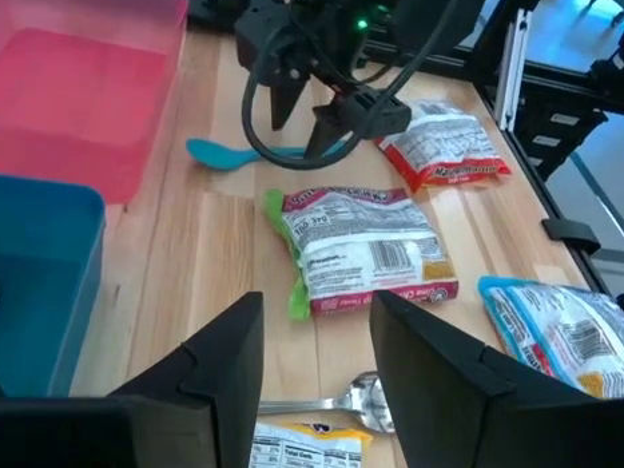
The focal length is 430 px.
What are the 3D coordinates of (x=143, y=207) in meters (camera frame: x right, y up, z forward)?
(-0.134, 0.021, 0.336)

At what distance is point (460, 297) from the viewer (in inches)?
14.51

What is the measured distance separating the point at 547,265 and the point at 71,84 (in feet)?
1.61

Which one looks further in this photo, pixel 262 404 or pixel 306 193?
pixel 306 193

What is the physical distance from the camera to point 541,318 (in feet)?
1.10

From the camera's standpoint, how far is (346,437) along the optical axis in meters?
0.23

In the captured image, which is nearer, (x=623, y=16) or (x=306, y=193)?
(x=306, y=193)

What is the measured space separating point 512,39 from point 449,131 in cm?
21.6

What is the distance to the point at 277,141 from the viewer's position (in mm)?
436

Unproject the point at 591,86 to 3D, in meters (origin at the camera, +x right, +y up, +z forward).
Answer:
(0.430, 0.228, 0.692)

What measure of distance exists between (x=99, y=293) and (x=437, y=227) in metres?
0.30

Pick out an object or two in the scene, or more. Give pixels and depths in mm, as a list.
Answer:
- pale packet [302,449]: 216 mm
- green packet [369,248]: 315 mm

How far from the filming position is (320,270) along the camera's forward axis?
0.30m

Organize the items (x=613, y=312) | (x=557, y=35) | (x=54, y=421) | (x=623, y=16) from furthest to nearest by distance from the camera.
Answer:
(x=623, y=16)
(x=557, y=35)
(x=613, y=312)
(x=54, y=421)

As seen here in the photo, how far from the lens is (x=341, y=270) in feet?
0.99

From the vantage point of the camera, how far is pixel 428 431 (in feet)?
0.26

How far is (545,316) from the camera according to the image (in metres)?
0.33

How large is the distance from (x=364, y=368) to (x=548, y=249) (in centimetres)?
25.5
